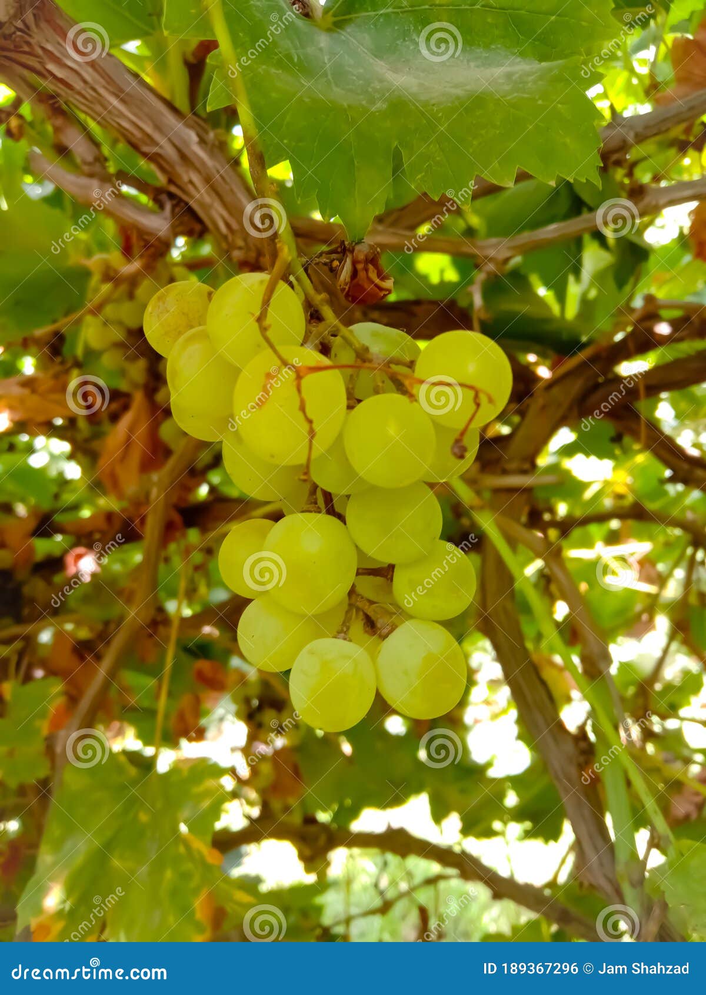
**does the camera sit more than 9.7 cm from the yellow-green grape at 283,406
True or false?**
True.

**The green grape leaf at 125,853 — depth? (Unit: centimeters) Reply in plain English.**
The distance from the camera to the green grape leaf at 125,853 is 32.3 cm.

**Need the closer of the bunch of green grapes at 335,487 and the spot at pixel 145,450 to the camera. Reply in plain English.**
Of the bunch of green grapes at 335,487 and the spot at pixel 145,450, the camera is closer to the bunch of green grapes at 335,487.

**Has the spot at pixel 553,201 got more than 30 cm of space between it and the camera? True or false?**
True.

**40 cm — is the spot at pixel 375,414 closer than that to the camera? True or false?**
True.

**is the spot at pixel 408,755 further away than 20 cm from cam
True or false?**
True.

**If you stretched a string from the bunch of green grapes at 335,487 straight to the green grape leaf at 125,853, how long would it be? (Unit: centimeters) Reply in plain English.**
distance from the bunch of green grapes at 335,487 to the green grape leaf at 125,853 is roughly 16.1 cm

